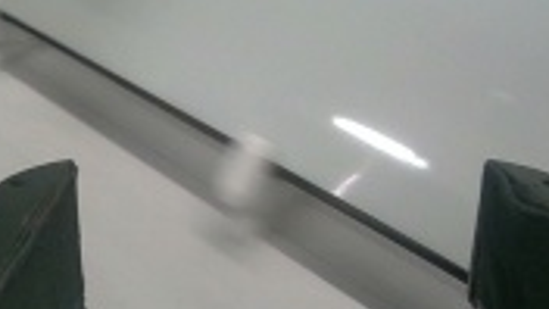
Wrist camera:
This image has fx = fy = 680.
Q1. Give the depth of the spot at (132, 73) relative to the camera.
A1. ~245 mm

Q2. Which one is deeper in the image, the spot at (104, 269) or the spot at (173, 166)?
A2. the spot at (173, 166)

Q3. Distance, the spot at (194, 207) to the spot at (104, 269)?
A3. ~39 mm

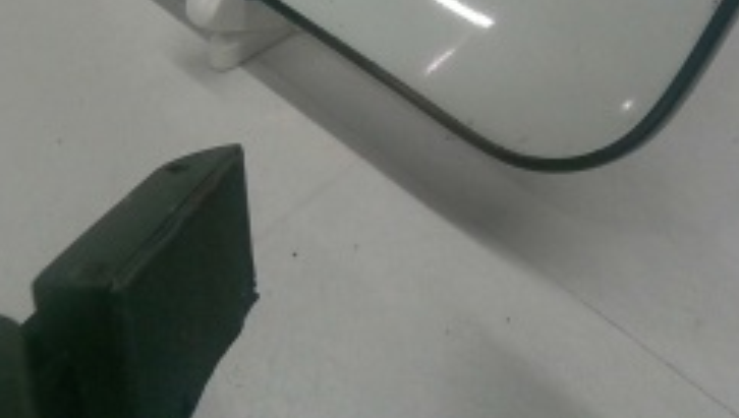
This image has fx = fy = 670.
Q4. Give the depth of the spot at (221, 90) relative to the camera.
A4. ~199 mm

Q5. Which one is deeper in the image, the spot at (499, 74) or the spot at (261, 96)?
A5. the spot at (261, 96)

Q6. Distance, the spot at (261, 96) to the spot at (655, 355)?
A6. ~127 mm

